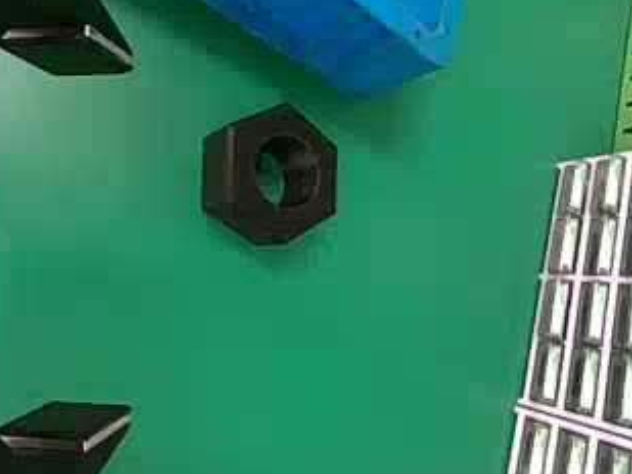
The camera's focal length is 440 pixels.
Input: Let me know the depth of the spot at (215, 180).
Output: Roughly 294 millimeters from the viewpoint.
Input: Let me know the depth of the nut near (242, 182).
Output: Roughly 282 millimeters from the viewpoint.
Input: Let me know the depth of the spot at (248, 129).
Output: Roughly 285 millimeters from the viewpoint.
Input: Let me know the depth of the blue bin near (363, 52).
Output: Roughly 321 millimeters from the viewpoint.
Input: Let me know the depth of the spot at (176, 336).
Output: Roughly 306 millimeters from the viewpoint.
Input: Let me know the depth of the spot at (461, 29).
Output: Roughly 482 millimeters from the viewpoint.
